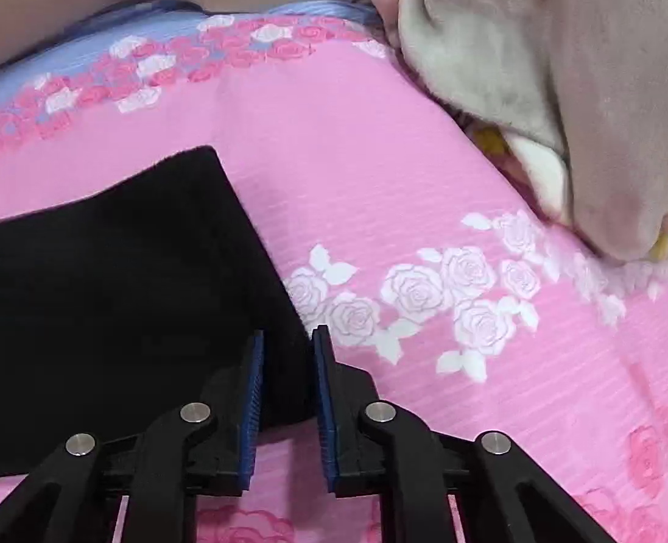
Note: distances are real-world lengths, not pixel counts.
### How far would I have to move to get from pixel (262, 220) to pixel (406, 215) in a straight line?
0.067 m

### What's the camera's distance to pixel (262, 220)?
0.170 m

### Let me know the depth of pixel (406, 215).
0.174 m

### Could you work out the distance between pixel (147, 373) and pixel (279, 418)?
0.050 m

